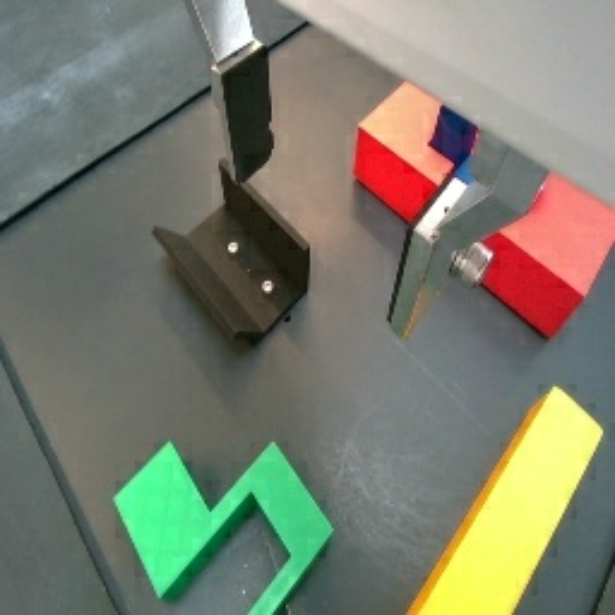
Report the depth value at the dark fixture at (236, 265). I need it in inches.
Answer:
Estimated at 14.4 inches.
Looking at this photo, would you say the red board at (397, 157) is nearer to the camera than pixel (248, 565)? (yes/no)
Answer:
No.
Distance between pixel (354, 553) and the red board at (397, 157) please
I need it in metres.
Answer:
~0.266 metres
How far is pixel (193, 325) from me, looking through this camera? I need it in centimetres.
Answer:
Maybe 34.3 centimetres.
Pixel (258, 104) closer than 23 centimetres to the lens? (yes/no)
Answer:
Yes.
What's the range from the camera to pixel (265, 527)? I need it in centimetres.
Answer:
It's about 27.1 centimetres away.
